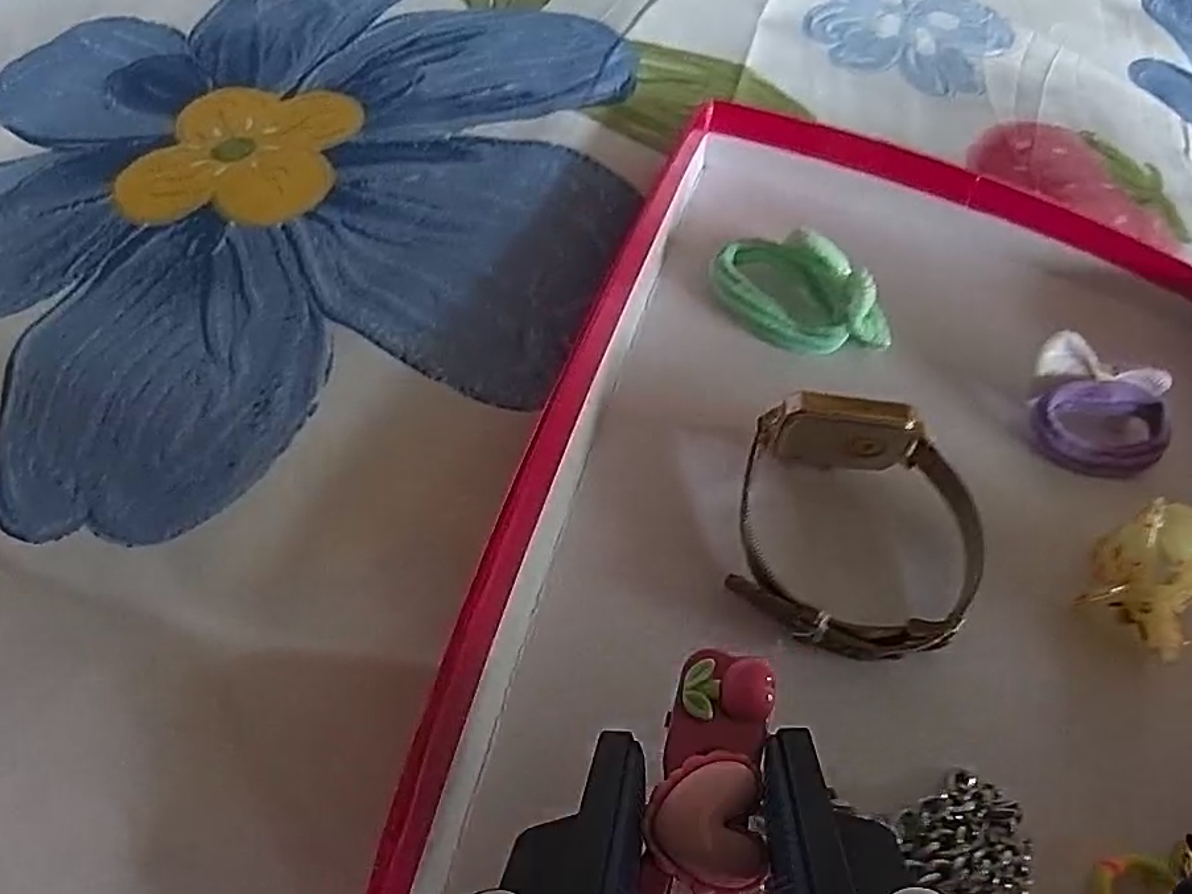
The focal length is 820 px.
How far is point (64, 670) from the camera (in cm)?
12.6
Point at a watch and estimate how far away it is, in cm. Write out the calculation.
Location: (819, 428)
Endpoints: (841, 655), (882, 400)
Size in pixels = √((882 − 841)² + (655 − 400)²) = 258 px
Actual size ≈ 5.9 cm
Depth = focal length × actual size ÷ size in pixels = 820 × 5.9 ÷ 258 = 18.8 cm
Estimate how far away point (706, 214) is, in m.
0.244
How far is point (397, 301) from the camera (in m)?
0.189
